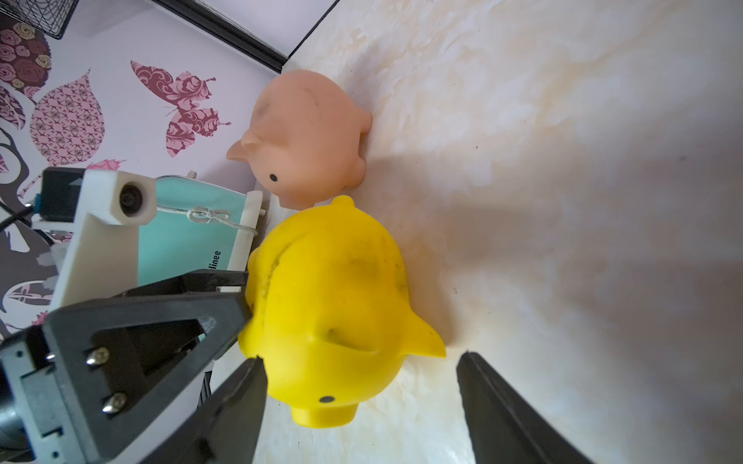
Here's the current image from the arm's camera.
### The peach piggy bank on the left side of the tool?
Yes.

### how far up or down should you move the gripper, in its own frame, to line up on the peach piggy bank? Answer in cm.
Nudge it 5 centimeters up.

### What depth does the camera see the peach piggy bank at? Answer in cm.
Roughly 22 centimeters from the viewpoint.

